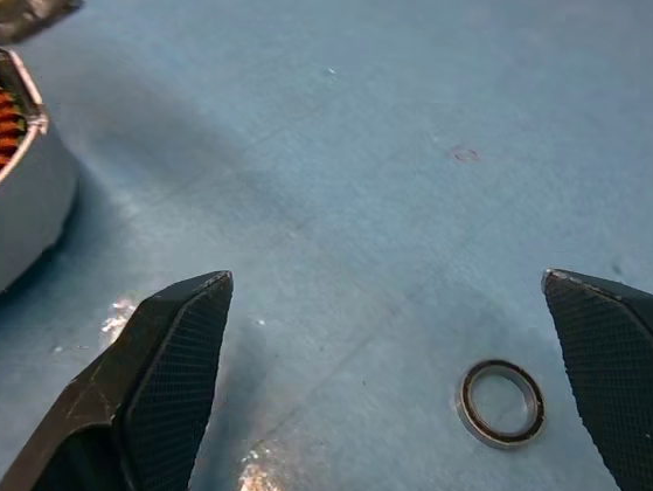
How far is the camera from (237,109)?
17.9cm

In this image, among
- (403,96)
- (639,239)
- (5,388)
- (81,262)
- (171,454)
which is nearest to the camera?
(171,454)

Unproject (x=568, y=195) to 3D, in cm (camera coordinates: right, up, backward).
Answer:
(9.0, 1.8, -16.8)

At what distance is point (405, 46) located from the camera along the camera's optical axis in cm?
21.4

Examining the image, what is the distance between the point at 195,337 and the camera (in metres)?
0.084

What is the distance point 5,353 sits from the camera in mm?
117

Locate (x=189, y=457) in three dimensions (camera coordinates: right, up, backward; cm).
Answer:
(-2.4, -3.7, -8.2)

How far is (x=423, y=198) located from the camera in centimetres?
16.0

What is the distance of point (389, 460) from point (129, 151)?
0.421ft

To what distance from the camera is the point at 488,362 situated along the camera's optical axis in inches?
4.80

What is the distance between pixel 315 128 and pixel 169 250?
7.4 cm

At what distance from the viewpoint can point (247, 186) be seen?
156 mm

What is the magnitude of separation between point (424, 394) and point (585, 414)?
41 mm

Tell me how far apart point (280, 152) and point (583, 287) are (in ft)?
0.365

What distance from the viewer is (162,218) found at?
0.475ft

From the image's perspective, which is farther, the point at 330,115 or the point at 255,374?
the point at 330,115

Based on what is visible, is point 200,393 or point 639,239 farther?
point 639,239
